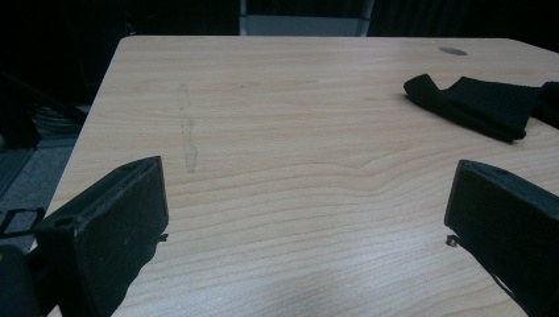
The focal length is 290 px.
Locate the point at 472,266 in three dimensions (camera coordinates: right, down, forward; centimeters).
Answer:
(10.6, 5.9, 15.6)

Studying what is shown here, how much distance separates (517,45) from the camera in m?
0.614

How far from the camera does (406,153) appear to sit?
239 mm

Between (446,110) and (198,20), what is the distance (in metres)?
1.469

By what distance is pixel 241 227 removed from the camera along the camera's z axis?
0.165 m

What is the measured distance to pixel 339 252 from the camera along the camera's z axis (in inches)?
6.18

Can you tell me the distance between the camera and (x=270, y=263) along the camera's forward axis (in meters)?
0.148

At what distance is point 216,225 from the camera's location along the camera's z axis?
0.542ft

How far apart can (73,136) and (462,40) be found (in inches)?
54.92

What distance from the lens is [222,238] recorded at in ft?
0.520

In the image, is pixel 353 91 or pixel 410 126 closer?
pixel 410 126

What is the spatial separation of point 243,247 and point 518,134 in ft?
0.885

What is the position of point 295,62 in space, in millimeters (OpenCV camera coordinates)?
(23, -134, 399)

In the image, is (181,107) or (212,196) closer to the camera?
(212,196)

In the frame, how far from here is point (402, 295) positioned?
5.52 inches

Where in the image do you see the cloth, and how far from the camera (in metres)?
(472, 102), 0.288 metres

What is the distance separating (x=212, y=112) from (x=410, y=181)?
17.9cm
